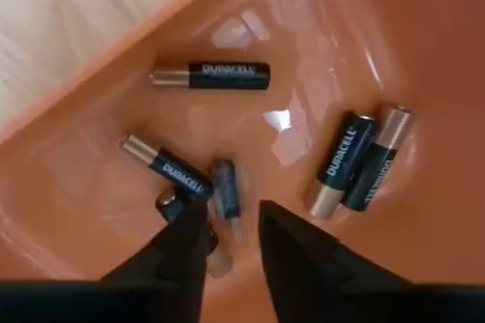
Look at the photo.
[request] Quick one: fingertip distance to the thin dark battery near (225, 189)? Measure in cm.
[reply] 3.4 centimeters.
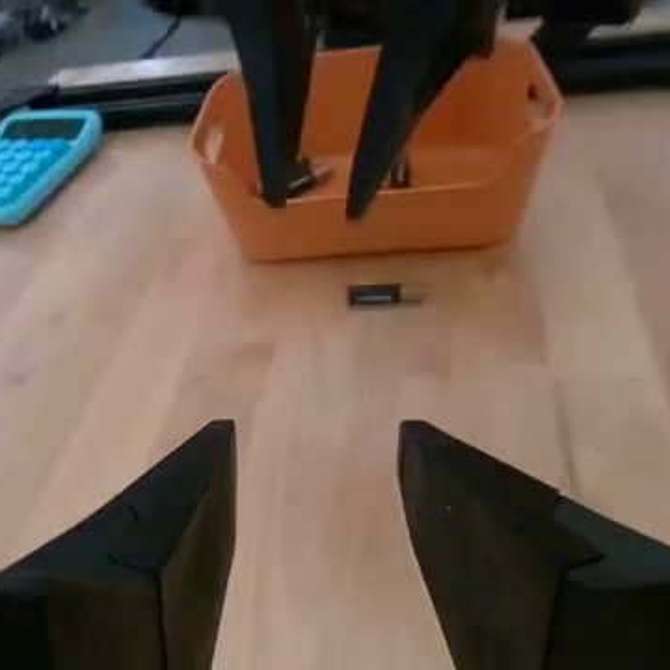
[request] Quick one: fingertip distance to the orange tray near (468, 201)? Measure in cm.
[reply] 26.4 centimeters.
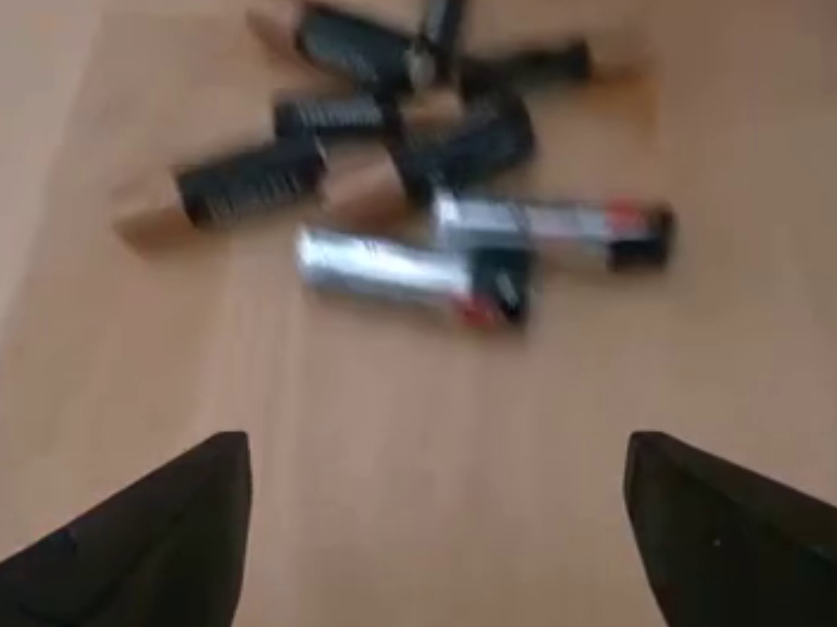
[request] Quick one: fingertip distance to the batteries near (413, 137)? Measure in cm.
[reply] 8.9 centimeters.
